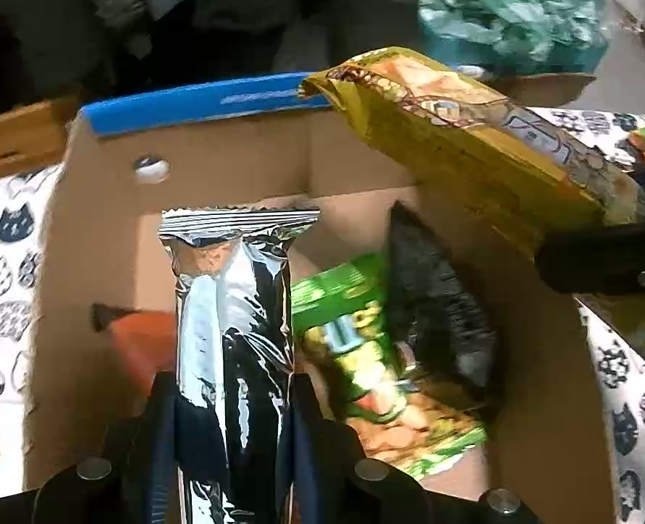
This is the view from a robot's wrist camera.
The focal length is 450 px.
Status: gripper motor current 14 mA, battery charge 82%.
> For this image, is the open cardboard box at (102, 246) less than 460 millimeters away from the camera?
yep
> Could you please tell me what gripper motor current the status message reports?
The reported gripper motor current is 14 mA.
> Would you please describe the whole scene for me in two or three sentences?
An open cardboard box holds a green snack packet, a crumpled black item and something orange-red, while a shiny silver packet is held between the gripper's dark jaws in the foreground. A yellow packet is at the upper right, next to another dark gripper-like part. Around the box there is a white cloth printed with cats, and a container of pale green crinkled material is in the background.
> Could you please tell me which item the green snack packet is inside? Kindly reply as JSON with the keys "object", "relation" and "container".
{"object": "green snack packet", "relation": "in", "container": "cardboard box"}
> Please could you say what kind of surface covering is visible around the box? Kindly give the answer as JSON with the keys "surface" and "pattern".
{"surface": "white cloth or sheet", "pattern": "black and grey cat prints"}
